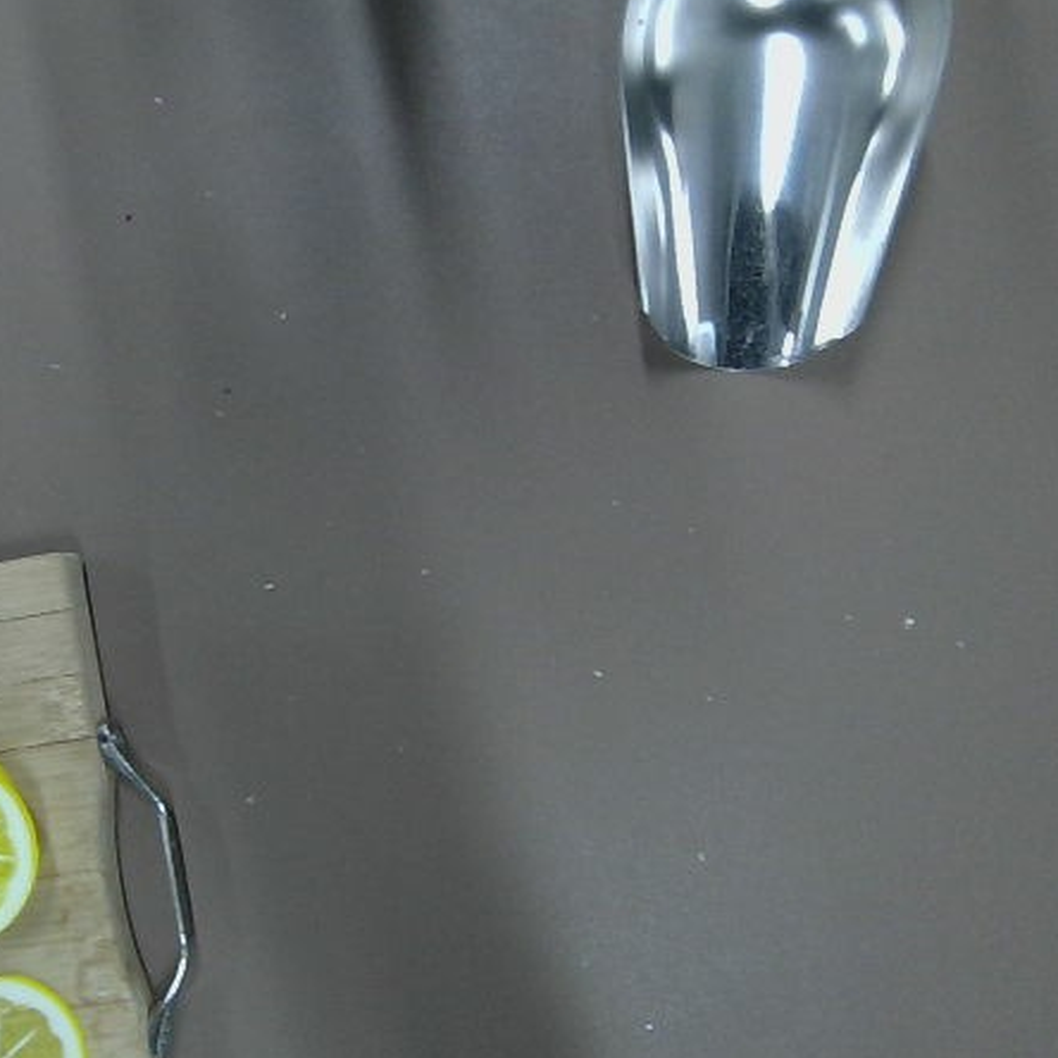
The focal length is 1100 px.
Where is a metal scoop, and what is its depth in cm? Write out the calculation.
Location: (775, 79)
Edge pixels: (630, 165), (911, 165)
Size in pixels = 911 - 630 = 281 px
True size ~ 9.0 cm
Distance = focal length * true size / size in pixels = 1100 * 9.0 / 281 = 35.2 cm
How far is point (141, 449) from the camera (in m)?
0.40
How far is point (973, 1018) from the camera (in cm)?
36.2
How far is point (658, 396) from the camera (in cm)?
37.8
